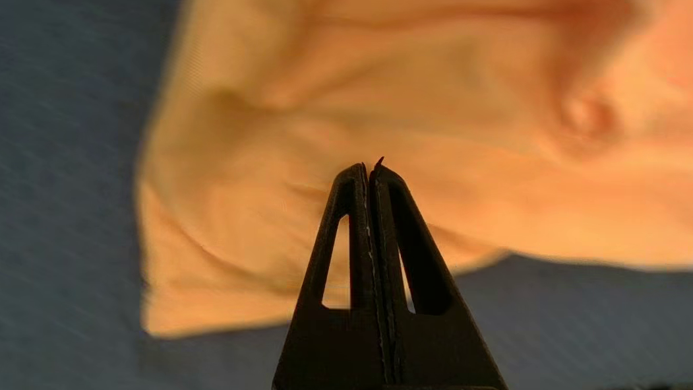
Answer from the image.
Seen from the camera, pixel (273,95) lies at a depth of 0.11 meters.
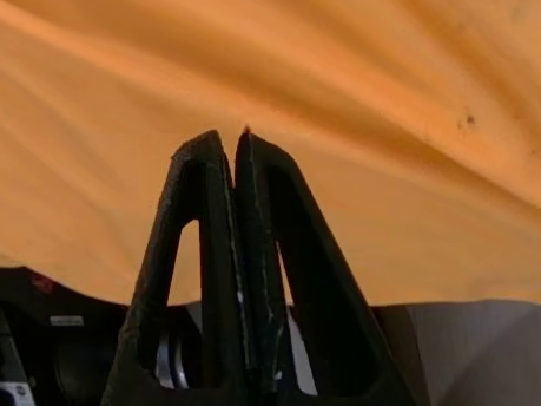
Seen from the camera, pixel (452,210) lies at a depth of 0.24 meters.
